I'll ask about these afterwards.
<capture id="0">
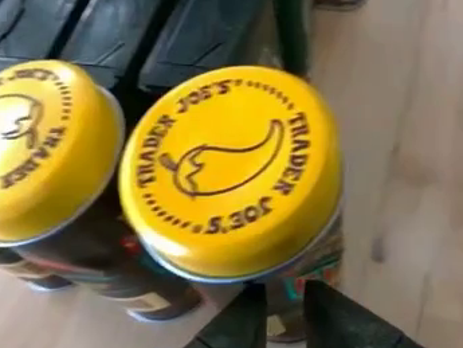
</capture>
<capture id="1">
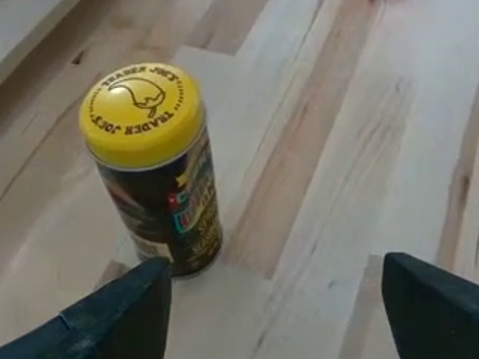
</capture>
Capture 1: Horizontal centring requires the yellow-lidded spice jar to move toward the right.
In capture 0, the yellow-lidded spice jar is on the left.
